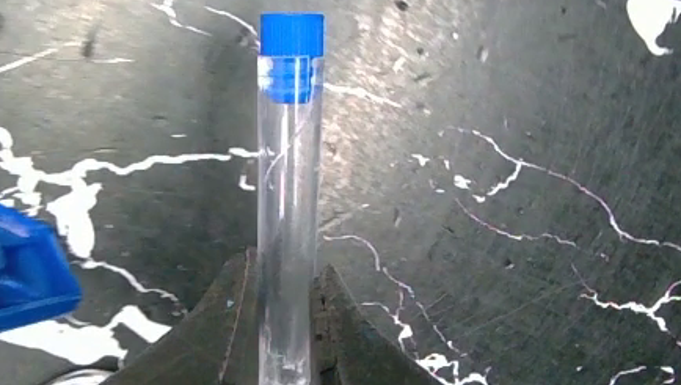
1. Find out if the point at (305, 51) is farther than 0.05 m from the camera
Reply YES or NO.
YES
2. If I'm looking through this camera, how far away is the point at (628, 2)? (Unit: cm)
18.7 cm
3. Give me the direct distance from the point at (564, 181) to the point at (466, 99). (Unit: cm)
3.8 cm
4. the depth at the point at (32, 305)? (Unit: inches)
5.1 in
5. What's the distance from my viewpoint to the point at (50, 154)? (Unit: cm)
16.1 cm
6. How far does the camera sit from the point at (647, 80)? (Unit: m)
0.193 m
